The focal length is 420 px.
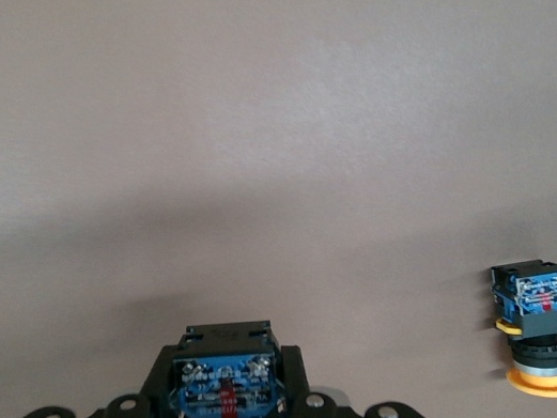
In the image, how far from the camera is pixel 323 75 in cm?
25.7

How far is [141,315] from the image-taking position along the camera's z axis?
0.270m

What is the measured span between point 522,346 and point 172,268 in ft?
0.738

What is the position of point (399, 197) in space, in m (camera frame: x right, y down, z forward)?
(0.077, -0.007, 0.268)

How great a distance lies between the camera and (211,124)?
0.845 feet

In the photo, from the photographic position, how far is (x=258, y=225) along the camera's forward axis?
0.266 meters

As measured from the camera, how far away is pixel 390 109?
26.2cm

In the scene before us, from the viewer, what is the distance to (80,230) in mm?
261

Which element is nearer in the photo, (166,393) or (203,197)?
(166,393)

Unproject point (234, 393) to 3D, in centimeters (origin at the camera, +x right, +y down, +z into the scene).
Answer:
(-1.5, 6.1, 13.4)

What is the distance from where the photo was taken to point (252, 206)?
0.869 feet

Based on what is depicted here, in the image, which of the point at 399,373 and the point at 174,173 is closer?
the point at 174,173

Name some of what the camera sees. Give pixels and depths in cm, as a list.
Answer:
- orange cap (544,382): 25.6 cm
- worktop (234,119): 25.8 cm

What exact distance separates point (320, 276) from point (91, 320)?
15.5 cm

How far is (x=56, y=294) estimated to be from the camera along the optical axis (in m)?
0.265

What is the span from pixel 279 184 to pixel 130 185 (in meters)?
0.095

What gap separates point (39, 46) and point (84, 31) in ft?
0.099

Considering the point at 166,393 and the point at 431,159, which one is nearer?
the point at 166,393
